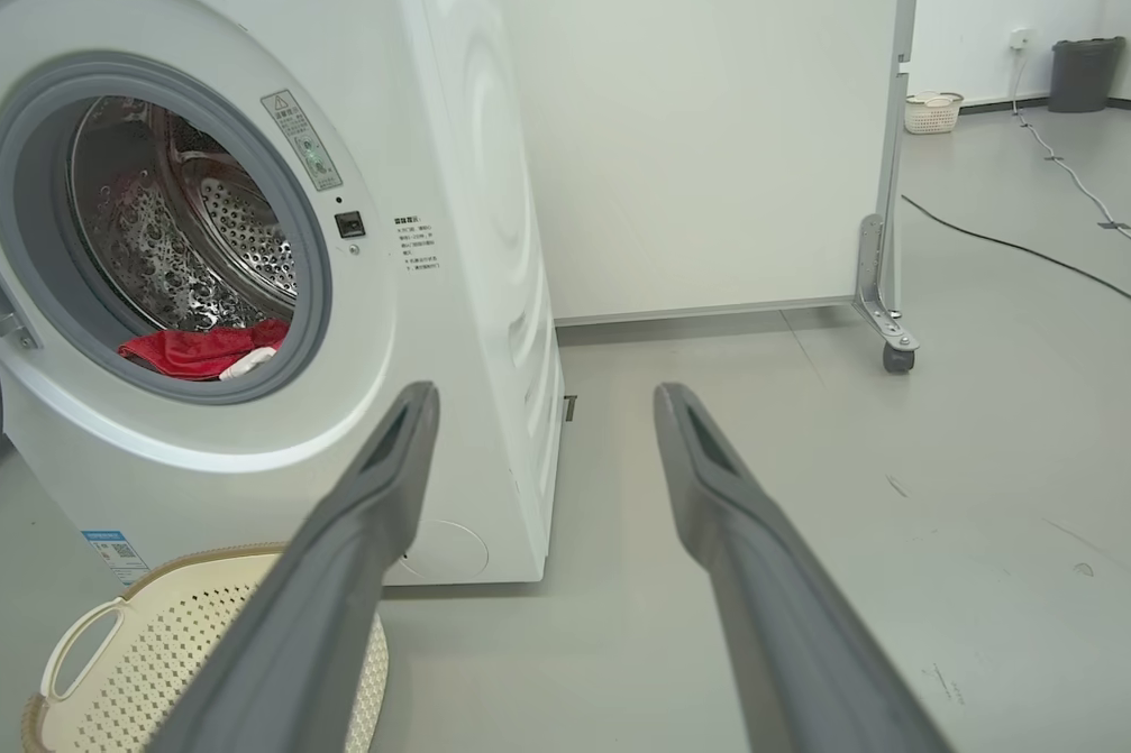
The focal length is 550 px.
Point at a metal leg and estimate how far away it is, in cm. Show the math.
Position in the image: (881, 317)
Edge pixels: (860, 231), (899, 372)
Apparent size = sqrt((899 - 860)^2 + (372 - 231)^2) = 146 px
Real size: about 26.4 cm
Depth = focal length * real size / apparent size = 550 * 26.4 / 146 = 99.5 cm
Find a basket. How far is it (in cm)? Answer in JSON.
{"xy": [178, 608], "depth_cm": 62.3}
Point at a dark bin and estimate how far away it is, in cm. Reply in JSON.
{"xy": [1086, 58], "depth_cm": 224.5}
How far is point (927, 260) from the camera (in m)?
1.303
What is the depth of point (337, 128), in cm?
41.6
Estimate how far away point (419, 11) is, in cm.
39.8
